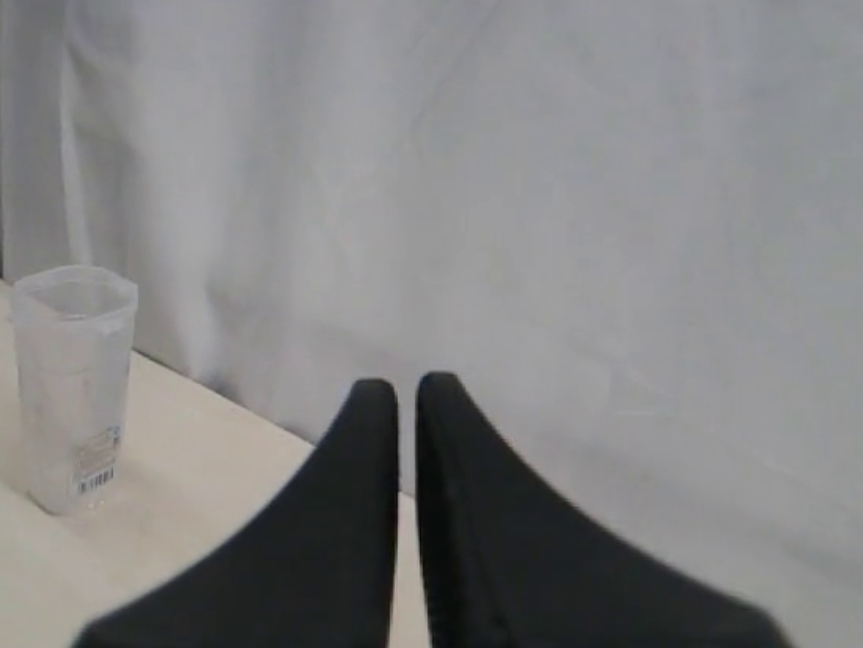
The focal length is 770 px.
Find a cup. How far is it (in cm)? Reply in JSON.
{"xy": [60, 346], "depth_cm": 52.8}
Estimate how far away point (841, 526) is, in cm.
53.7
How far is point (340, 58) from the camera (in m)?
0.62
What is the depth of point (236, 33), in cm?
65.4
